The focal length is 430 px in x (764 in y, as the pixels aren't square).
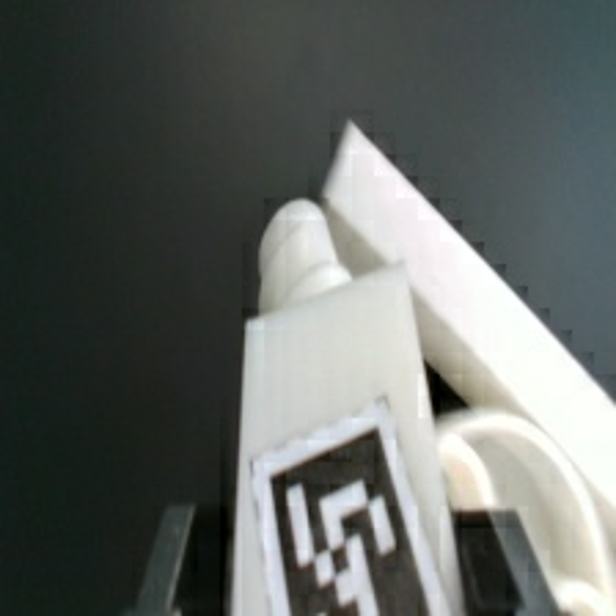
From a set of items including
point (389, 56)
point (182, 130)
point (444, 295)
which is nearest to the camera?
point (444, 295)

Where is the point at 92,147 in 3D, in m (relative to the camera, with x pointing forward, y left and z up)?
(0.172, 0.087, 0.035)

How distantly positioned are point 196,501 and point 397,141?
0.121m

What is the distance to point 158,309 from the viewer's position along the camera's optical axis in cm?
16.9

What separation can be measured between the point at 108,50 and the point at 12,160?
4.3 centimetres

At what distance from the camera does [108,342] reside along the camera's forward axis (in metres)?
0.164

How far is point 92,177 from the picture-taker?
0.560 ft

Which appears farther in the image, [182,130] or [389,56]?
[389,56]

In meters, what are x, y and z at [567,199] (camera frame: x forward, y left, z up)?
(0.207, -0.121, 0.028)

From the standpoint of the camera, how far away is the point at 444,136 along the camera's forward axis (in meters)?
0.200

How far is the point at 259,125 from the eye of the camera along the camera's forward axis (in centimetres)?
18.6

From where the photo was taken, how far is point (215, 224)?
0.581 ft

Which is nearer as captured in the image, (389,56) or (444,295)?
(444,295)

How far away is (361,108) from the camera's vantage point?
195 millimetres

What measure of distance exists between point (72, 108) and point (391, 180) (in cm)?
12.6

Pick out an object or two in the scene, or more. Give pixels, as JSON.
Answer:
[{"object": "leg", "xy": [325, 441]}]

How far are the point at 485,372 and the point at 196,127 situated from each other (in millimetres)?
126

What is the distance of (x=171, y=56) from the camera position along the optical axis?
18.3 centimetres
